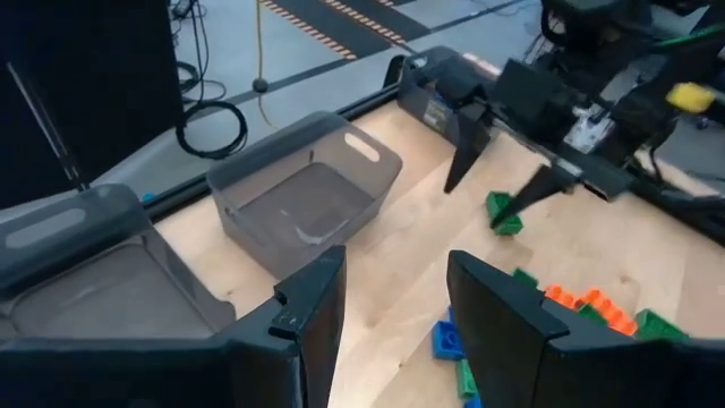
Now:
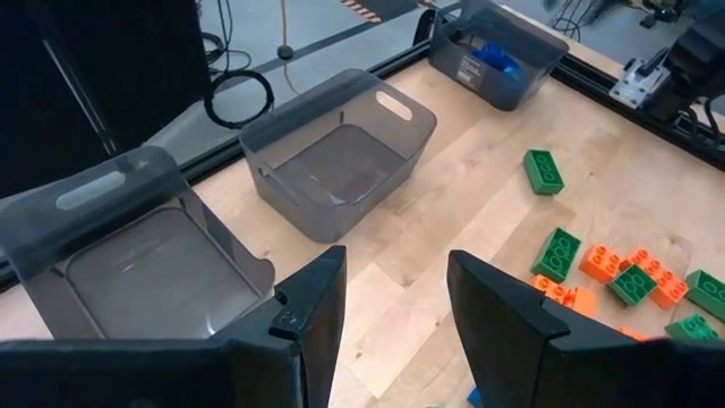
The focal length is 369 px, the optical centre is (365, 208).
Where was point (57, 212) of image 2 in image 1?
[7, 250]
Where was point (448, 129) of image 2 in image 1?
[413, 170]
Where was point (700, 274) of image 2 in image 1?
[647, 313]
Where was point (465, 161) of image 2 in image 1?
[430, 201]
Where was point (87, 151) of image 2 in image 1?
[49, 175]
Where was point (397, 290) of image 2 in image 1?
[362, 330]
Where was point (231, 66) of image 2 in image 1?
[206, 96]
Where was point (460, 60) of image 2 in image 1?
[426, 104]
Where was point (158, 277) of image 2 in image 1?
[112, 318]
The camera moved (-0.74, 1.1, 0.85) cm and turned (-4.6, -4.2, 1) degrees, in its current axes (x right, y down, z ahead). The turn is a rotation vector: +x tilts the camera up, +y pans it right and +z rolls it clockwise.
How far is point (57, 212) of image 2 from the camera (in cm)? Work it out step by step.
Match in image 1: (7, 250)
Lens distortion: small
Corrected for the turn = (7, 250) rotated by (4.6, 4.2, -1) degrees = (59, 224)
Parallax in y = 224 - 212 = 12 px
Pixels from centre = 224 - 208 = 16 px
Depth = (focal length * move down - pixels from centre * move ahead) / parallax = (369 * 1.1 - 16 * 0.85) / 12 = (405.9 - 13.6) / 12 = 392.3 / 12 = 32.7 cm
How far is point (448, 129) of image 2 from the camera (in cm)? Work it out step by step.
Match in image 1: (413, 170)
Lens distortion: small
Corrected for the turn = (413, 170) rotated by (4.6, 4.2, -1) degrees = (441, 138)
Parallax in y = 138 - 129 = 9 px, too small to triangulate
Depth by eye: about 54.8 cm
